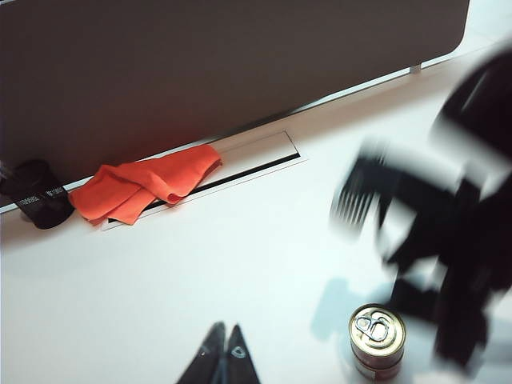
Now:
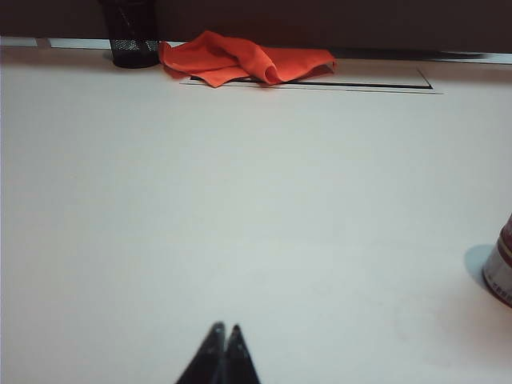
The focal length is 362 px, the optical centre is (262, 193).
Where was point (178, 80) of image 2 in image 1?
[98, 227]
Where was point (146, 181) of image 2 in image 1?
[115, 365]
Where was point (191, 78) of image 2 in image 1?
[109, 221]
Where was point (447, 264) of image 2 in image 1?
[332, 357]
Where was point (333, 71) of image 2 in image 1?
[221, 163]
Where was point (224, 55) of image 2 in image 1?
[127, 182]
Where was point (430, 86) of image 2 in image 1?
[298, 153]
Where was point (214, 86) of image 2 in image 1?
[131, 224]
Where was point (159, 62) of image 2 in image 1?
[74, 209]
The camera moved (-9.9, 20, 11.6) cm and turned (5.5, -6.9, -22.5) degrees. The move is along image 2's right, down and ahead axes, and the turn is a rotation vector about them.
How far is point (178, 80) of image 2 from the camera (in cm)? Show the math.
In image 1: (98, 227)
Lens distortion: small
Without the rotation = (98, 227) rotated by (-5.5, 6.9, 22.5) degrees = (139, 204)
Shift in y = 204 - 80 = 124 px
Pixels from centre = 204 - 193 = 11 px
Depth = (focal length * move down - pixels from centre * move ahead) / shift = (362 * 20 - 11 * 11.6) / 124 = (7240 - 127.6) / 124 = 7112.4 / 124 = 57.4 cm
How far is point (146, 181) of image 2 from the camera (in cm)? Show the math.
In image 1: (115, 365)
Lens distortion: small
Without the rotation = (115, 365) rotated by (-5.5, 6.9, 22.5) degrees = (98, 337)
Shift in y = 337 - 181 = 156 px
Pixels from centre = 337 - 193 = 144 px
Depth = (focal length * move down - pixels from centre * move ahead) / shift = (362 * 20 - 144 * 11.6) / 156 = (7240 - 1670.4) / 156 = 5569.6 / 156 = 35.7 cm
